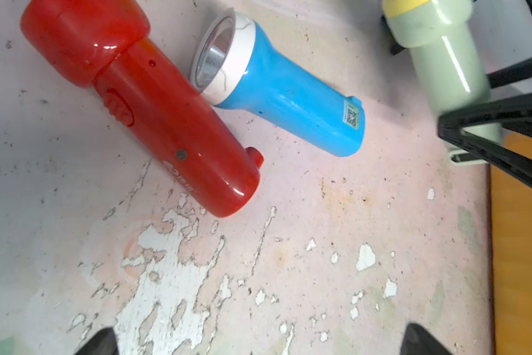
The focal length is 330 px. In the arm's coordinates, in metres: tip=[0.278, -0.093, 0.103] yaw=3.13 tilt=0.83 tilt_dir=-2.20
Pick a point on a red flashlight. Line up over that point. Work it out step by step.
Red flashlight: pixel (135, 83)
Spot straight below the gripper: (164, 274)
Offset right in the image ~ -0.027 m
Offset up in the image ~ 0.083 m
Image right, in the arm's axes = (cos(yaw), sin(yaw)) = (cos(3.13), sin(3.13)) = (-1.000, 0.012)
Image up, in the arm's axes = (-sin(yaw), cos(yaw)) = (-0.012, -1.000)
Move = offset right * image right + offset up * image up = -0.027 * (-1.000, 0.012) + 0.083 * (-0.012, -1.000) = (0.026, -0.083) m
Goal = tip + move = (0.278, -0.093) + (0.026, -0.083) = (0.304, -0.176) m
Length of the move = sqrt(0.026**2 + (-0.083)**2) = 0.087 m
Lined up before moving (within 0.02 m)? 0.087 >= 0.02, so no
